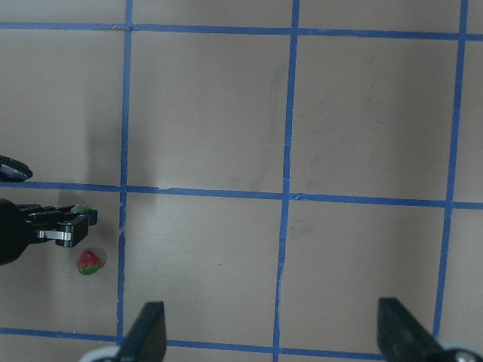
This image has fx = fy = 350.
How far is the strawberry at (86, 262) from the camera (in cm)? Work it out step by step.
Actual span ~ 3.2 cm
Endpoints: (80, 256), (95, 272)
Apparent span = sqrt((95 - 80)**2 + (272 - 256)**2) = 22 px
Depth = focal length * actual span / apparent span = 350 * 3.2 / 22 = 50.9 cm
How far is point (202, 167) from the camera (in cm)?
52.3
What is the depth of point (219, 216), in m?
0.527
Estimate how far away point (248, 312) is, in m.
0.536
